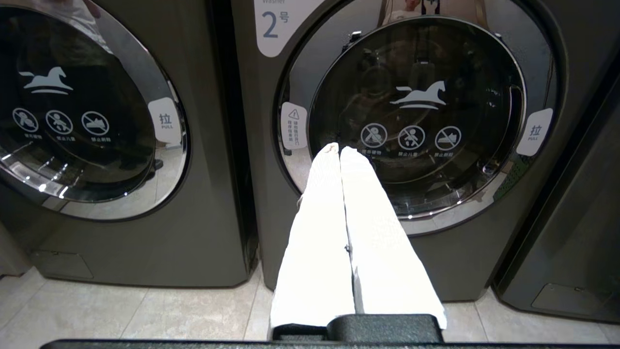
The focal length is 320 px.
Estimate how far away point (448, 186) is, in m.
0.70
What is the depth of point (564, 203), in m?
0.71
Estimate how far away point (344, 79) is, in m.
0.58
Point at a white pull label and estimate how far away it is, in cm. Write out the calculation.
Location: (293, 114)
Opposite edges: (293, 104), (294, 148)
Size in pixels = sqrt((294 - 293)^2 + (148 - 104)^2) = 44 px
Real size: about 9.0 cm
Distance = focal length * real size / size in pixels = 320 * 9.0 / 44 = 65.5 cm
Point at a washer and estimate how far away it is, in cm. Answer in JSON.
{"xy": [128, 209], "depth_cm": 77.2}
